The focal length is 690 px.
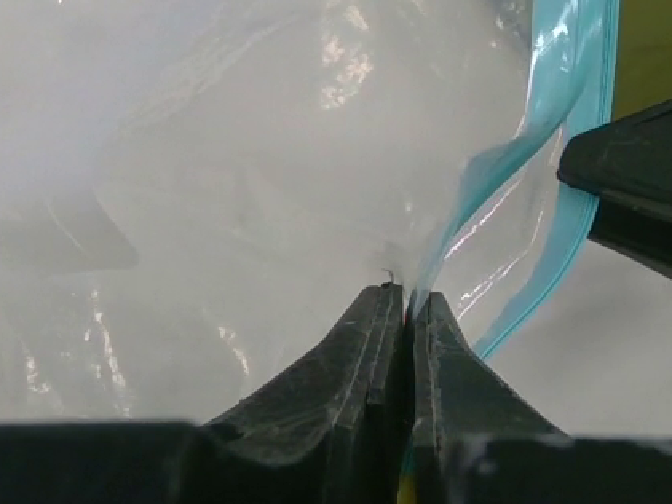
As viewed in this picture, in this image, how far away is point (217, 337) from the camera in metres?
0.309

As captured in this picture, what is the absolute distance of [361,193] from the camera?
13.49 inches

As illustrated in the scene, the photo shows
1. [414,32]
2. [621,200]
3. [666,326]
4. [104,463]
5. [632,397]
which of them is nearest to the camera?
[104,463]

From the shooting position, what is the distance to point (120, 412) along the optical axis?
0.281 meters

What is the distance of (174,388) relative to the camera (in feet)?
0.962

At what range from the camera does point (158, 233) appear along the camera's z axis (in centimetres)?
31.5

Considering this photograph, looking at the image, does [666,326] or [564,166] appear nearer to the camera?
[564,166]

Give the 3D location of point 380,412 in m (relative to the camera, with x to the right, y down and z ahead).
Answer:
(0.006, 0.022, 0.095)

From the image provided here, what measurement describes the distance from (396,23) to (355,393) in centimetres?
31.3

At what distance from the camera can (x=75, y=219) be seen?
303mm

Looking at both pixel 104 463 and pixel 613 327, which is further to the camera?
pixel 613 327

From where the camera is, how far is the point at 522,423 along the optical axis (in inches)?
3.05

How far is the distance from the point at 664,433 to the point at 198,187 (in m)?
0.305

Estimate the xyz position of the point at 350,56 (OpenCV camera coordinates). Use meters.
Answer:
(0.008, -0.103, 0.364)

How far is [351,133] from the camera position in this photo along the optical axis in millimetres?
352

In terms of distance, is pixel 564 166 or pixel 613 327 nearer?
pixel 564 166

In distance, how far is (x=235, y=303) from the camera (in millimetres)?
317

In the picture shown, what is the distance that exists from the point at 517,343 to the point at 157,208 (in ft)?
0.665

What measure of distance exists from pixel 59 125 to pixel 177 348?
11.2 centimetres

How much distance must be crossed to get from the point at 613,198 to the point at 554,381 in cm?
21.9

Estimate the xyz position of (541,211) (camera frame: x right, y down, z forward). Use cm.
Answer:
(5.9, -1.2, 19.1)

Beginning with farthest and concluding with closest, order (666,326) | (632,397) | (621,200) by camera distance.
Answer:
(666,326) > (632,397) > (621,200)
